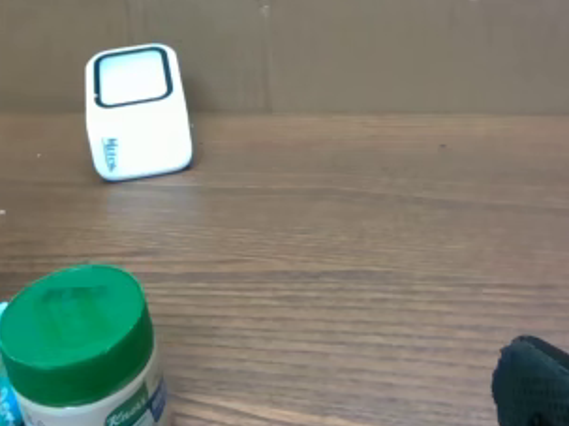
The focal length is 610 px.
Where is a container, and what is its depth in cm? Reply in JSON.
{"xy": [76, 325], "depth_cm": 26.0}
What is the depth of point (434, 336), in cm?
33.8
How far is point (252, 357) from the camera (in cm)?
34.2
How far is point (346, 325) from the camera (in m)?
0.356
